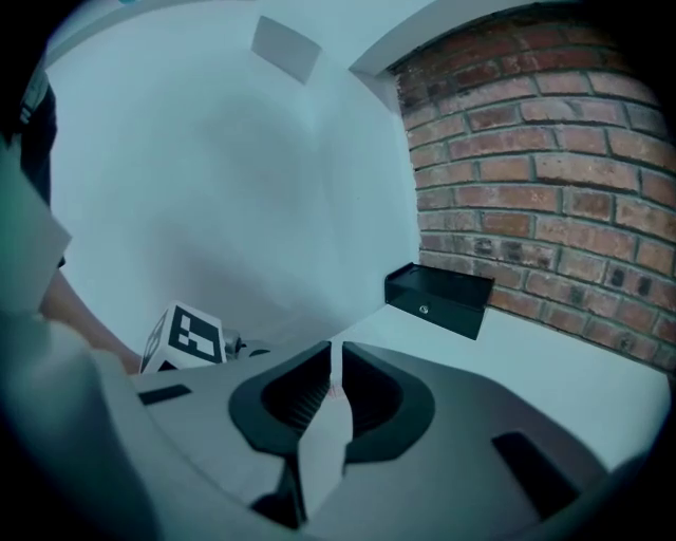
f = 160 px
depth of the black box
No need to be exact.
Approximately 30cm.
